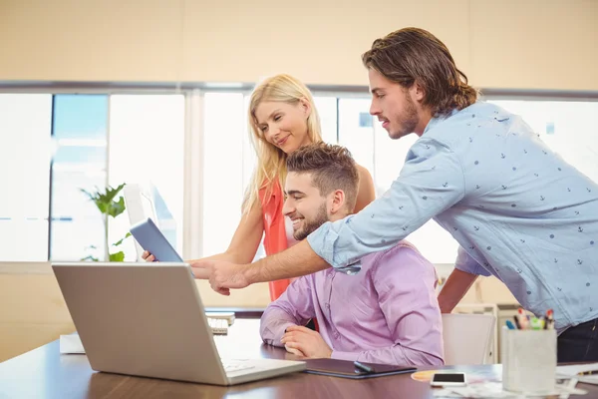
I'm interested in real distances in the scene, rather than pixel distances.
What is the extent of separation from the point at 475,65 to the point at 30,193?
318cm

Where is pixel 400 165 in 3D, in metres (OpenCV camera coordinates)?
(0.69, -0.24, 4.95)

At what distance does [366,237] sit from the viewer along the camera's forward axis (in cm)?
149

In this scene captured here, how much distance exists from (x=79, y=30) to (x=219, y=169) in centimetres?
133

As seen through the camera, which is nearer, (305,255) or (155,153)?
(305,255)

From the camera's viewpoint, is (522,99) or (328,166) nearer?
(328,166)

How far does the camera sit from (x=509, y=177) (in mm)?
1490

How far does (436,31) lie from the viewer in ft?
16.2

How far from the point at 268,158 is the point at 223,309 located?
2008 mm

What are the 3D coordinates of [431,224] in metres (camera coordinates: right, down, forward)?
(0.91, 0.17, 4.95)

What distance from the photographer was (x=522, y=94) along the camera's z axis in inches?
200

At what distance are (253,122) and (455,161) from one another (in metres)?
1.13

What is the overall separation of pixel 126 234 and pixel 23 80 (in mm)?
1269

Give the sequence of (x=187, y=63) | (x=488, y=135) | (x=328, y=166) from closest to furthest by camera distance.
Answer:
(x=488, y=135)
(x=328, y=166)
(x=187, y=63)

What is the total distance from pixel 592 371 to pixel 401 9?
411 centimetres

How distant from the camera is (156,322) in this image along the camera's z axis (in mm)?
1141

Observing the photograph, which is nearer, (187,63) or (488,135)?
(488,135)

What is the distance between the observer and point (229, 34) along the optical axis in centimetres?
485

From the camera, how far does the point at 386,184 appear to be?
4.95 metres

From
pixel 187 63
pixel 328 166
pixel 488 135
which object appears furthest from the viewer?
pixel 187 63

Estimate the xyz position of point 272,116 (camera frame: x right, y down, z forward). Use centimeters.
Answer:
(-9, -28, 240)

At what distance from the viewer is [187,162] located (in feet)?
15.9

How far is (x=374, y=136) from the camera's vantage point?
196 inches
